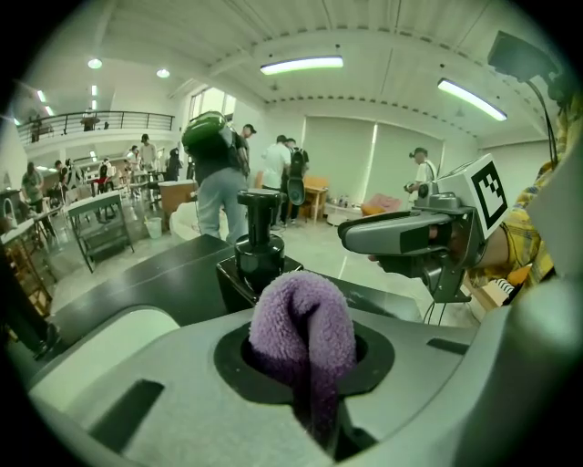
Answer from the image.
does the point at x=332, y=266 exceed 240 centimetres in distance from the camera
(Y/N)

N

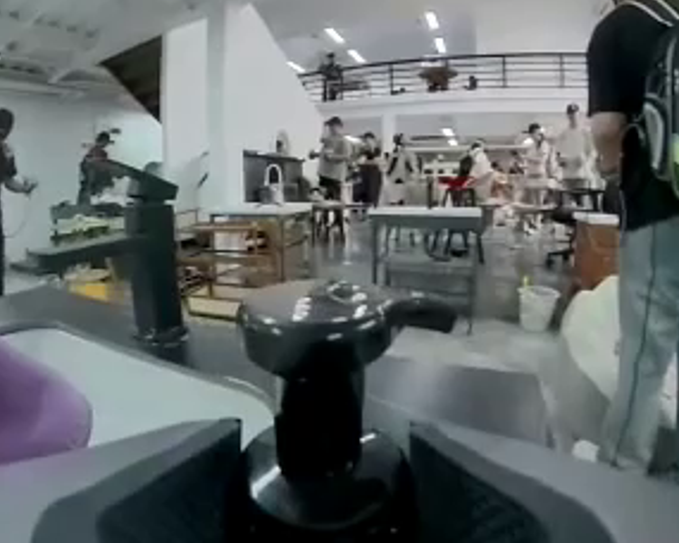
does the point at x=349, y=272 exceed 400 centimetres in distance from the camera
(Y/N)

N

